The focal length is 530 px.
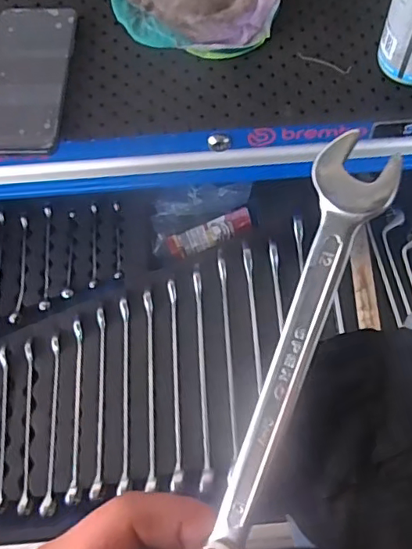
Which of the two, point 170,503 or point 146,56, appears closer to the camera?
point 170,503

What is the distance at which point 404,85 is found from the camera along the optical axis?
0.478m

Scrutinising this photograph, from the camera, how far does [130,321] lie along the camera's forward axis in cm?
57.1

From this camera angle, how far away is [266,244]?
1.912 ft

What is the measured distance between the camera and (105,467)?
517mm

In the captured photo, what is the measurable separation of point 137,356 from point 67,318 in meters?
0.087

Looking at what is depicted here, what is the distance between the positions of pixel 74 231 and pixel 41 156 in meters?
0.142

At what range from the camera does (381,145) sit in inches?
19.99

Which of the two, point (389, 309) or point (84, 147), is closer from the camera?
point (84, 147)

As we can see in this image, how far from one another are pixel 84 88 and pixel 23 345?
265mm

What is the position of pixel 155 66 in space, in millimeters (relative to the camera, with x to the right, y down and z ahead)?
(-47, -193, 508)

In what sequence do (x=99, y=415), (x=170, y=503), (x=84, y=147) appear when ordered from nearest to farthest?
(x=170, y=503) < (x=84, y=147) < (x=99, y=415)

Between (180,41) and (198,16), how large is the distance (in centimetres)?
2.8

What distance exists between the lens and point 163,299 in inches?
22.64

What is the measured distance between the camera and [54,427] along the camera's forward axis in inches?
21.14

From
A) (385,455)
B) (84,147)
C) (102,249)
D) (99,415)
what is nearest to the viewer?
(385,455)

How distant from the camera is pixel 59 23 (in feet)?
1.708

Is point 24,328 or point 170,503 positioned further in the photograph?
point 24,328

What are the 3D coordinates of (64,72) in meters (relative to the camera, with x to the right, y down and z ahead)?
(-0.127, -0.182, 0.498)

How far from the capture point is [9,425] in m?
0.540

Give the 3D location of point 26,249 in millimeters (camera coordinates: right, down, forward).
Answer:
(-204, -28, 620)

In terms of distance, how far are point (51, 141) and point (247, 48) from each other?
19.9 cm

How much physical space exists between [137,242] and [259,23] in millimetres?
261
